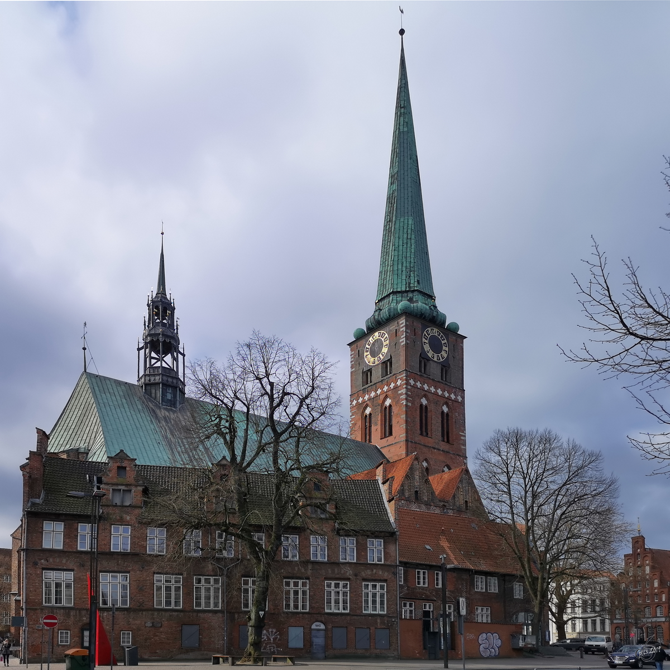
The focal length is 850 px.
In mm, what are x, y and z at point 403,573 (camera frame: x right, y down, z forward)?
(4123, 14354, 50938)

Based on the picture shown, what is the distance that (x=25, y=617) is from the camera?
39031 millimetres

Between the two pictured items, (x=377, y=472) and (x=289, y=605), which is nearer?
(x=289, y=605)

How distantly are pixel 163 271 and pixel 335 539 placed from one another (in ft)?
102

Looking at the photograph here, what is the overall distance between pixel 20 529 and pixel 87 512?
13.6 metres

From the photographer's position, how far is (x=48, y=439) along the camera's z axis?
52.9 metres

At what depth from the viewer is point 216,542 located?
47.6 meters

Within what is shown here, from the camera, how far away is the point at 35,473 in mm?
45250

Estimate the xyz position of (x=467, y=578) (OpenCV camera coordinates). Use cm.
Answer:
(856, 1577, 5481)

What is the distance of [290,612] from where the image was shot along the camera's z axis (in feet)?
156

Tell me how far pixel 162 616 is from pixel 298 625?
7.67 meters

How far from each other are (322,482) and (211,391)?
317 inches

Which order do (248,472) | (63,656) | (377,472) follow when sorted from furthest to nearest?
1. (377,472)
2. (248,472)
3. (63,656)

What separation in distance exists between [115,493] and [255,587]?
11482mm

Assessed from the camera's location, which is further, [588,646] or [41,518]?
[588,646]

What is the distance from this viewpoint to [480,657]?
51.3 meters

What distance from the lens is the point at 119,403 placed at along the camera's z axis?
207 feet

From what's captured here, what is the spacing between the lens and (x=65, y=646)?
4291 centimetres

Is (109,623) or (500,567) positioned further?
(500,567)

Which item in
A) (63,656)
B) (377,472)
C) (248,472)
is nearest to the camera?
(63,656)

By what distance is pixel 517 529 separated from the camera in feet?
191

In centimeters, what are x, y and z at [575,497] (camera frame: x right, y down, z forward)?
(1590, 1077, 5591)

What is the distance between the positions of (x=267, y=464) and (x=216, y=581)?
2012cm
